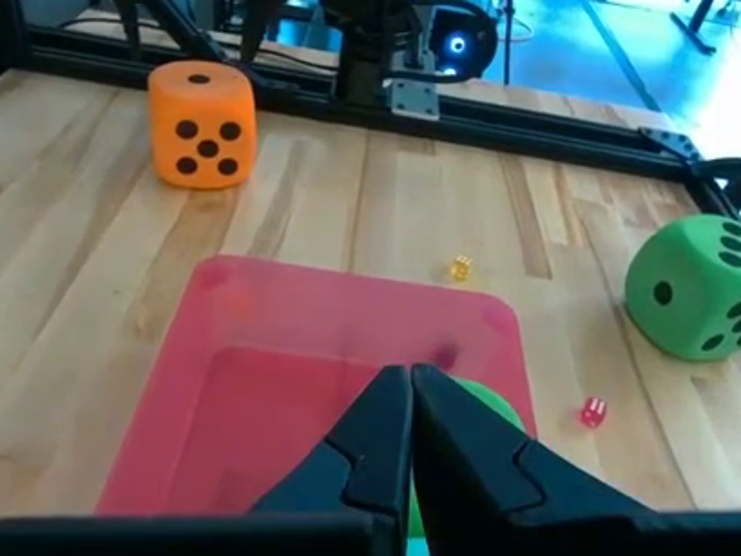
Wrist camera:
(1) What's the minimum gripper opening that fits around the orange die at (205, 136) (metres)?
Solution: 0.079 metres
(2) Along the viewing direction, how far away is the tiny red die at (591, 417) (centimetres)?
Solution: 37.3 centimetres
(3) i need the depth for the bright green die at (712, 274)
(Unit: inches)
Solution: 15.3 inches
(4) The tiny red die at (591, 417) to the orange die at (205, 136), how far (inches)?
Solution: 13.7 inches
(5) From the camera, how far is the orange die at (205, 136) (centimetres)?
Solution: 46.1 centimetres
